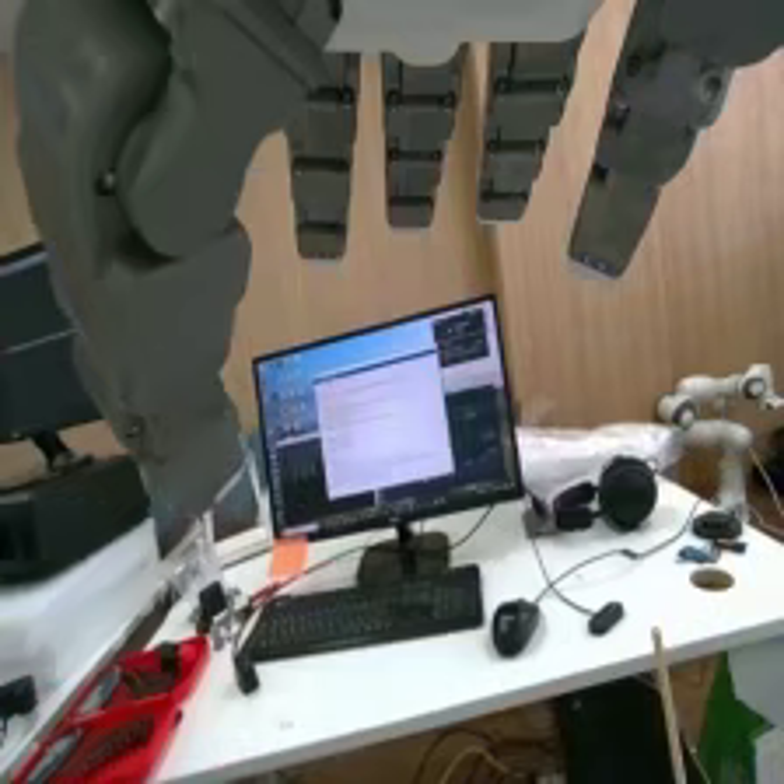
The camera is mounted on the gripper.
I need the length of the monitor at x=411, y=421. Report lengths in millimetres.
524 millimetres
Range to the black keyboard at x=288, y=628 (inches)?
34.9 inches
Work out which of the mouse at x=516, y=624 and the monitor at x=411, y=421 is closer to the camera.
the mouse
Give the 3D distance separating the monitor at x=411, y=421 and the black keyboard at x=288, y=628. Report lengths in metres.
0.386 metres
